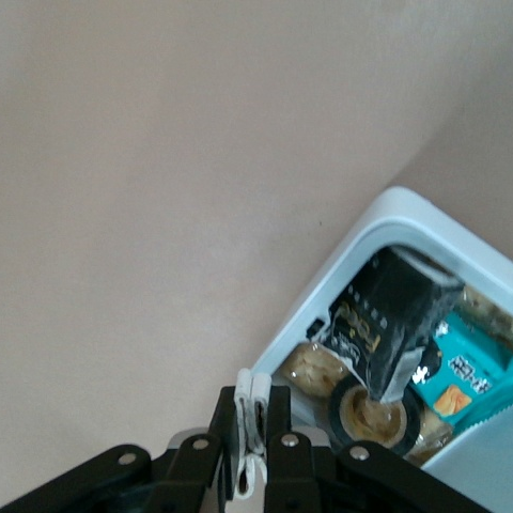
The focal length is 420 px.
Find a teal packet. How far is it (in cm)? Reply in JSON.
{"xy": [483, 378], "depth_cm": 21.4}
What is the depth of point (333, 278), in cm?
20.1
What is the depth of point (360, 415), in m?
0.252
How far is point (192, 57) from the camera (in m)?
0.305
